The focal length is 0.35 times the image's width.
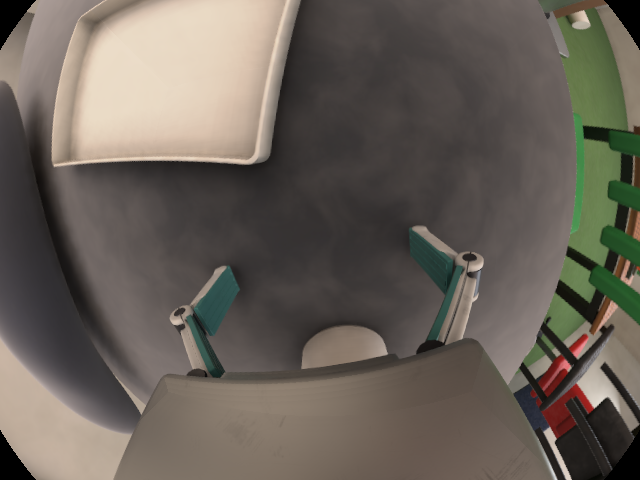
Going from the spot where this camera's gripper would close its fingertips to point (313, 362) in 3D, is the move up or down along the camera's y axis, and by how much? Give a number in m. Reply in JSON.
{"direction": "down", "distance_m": 0.091}

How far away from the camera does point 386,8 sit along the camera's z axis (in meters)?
0.104

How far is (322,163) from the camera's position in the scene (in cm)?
15.4

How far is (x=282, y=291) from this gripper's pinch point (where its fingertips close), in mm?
49

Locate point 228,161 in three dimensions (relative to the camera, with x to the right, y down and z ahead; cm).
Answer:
(-5.4, -4.6, 11.9)

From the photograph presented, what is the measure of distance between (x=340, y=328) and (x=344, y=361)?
4.0 centimetres

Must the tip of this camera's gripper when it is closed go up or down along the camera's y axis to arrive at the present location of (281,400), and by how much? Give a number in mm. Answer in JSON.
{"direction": "down", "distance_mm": 20}

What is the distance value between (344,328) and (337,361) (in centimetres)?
4.0

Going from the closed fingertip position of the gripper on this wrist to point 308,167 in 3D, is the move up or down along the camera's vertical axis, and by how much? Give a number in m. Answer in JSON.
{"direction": "up", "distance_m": 0.068}

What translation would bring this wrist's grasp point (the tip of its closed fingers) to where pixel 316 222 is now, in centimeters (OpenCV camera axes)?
(-0.2, -3.0, -0.1)

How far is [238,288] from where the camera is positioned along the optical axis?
0.582 ft

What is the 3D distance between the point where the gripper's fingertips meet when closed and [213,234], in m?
0.091

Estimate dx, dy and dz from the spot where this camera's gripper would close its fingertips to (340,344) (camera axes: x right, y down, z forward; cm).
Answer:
(1.9, 7.6, 1.0)

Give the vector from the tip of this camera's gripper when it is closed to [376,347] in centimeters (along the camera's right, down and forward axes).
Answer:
(5.2, 8.2, 1.3)

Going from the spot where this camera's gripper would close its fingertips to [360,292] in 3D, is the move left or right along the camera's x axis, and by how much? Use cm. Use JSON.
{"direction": "right", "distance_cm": 3.7}

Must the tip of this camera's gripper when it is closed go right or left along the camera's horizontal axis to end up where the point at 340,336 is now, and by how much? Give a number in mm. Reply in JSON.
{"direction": "right", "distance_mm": 19}

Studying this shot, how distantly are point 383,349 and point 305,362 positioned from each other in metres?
0.075

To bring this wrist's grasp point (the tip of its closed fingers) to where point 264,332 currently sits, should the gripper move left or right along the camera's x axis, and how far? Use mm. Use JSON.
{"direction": "left", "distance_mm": 57}

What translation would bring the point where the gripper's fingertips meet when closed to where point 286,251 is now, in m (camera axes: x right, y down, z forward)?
(-0.026, -0.007, 0.007)

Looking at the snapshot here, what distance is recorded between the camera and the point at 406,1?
0.098m
